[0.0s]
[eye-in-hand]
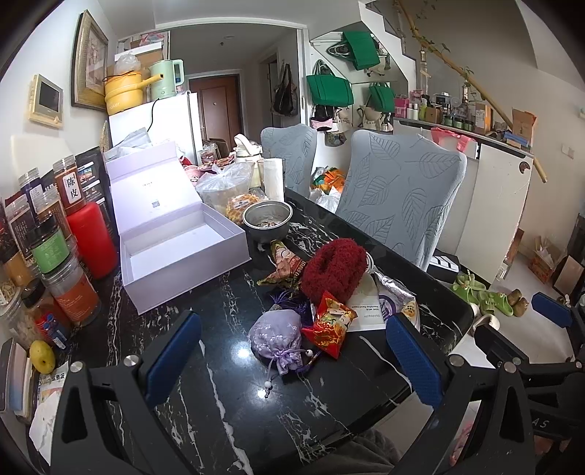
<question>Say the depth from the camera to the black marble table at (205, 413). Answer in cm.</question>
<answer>17.1 centimetres</answer>
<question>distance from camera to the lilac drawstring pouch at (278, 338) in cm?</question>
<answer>21.7 centimetres</answer>
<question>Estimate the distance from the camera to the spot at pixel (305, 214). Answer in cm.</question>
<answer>55.2 centimetres</answer>
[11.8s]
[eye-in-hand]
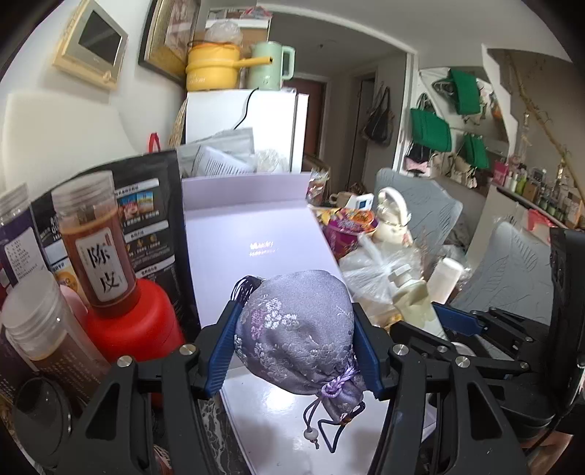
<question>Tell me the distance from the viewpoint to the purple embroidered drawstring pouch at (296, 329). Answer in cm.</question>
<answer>9.0 centimetres</answer>
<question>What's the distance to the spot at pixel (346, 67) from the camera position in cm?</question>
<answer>228.3 centimetres</answer>
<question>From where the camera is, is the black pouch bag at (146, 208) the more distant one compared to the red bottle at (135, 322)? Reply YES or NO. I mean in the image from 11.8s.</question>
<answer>YES</answer>
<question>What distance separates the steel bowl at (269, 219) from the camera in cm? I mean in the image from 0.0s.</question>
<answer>48.4 centimetres</answer>
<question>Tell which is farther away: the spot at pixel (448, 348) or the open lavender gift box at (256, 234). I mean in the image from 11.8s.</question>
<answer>the open lavender gift box at (256, 234)</answer>
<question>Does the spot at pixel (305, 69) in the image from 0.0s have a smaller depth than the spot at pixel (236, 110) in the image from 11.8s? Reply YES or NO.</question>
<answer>NO</answer>
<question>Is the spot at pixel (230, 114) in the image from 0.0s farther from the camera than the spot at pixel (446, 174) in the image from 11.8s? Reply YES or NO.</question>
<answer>YES</answer>
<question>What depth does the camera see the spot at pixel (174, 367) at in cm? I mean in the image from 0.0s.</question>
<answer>7.4 centimetres</answer>
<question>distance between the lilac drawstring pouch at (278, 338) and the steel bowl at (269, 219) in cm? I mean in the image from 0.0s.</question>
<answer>30.9 centimetres</answer>
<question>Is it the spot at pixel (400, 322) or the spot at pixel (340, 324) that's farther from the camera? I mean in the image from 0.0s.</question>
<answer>the spot at pixel (340, 324)</answer>
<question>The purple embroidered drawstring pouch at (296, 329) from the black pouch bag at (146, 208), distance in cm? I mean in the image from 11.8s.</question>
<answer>23.7 centimetres</answer>
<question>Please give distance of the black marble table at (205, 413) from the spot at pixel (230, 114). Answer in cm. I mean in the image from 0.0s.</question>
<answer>426.6 centimetres</answer>
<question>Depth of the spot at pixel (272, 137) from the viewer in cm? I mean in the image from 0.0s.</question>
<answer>101.7 centimetres</answer>
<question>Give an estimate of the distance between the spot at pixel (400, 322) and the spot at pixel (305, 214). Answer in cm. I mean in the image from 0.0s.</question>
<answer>47.3 centimetres</answer>
